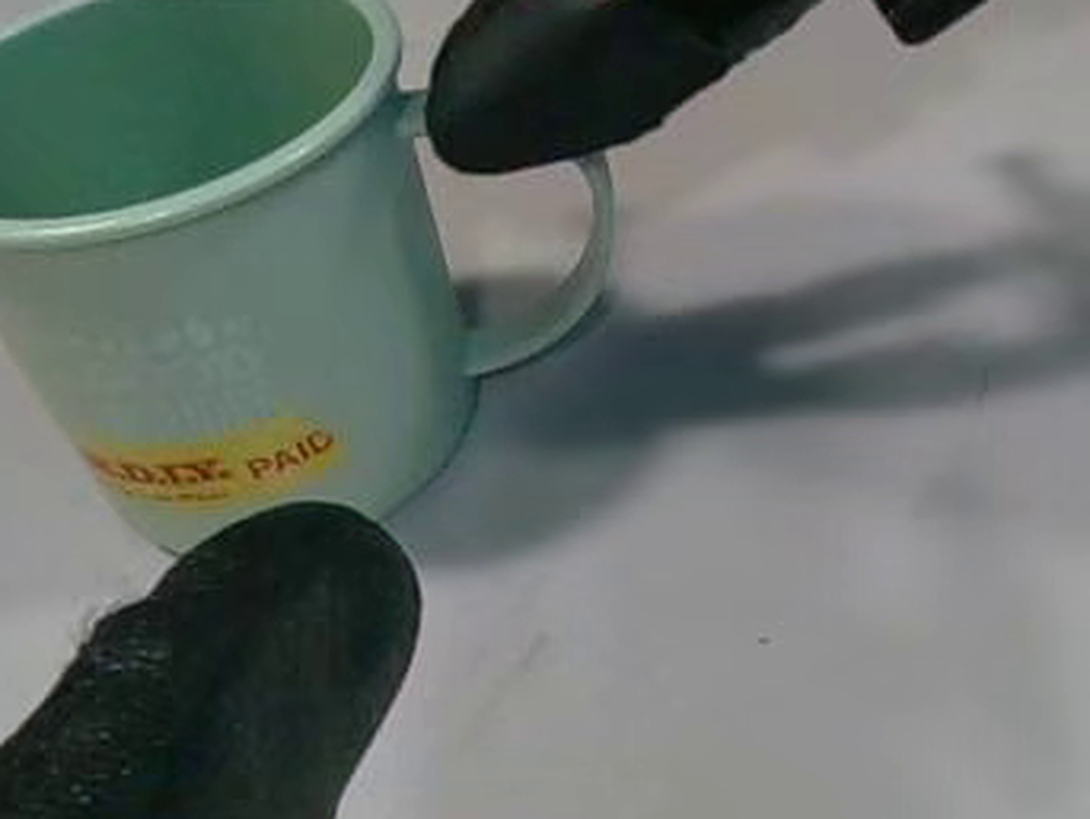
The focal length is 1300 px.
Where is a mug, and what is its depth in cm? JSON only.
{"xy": [189, 246], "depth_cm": 19.6}
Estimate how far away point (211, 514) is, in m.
0.240
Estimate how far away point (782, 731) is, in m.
0.216
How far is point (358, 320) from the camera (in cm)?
22.5
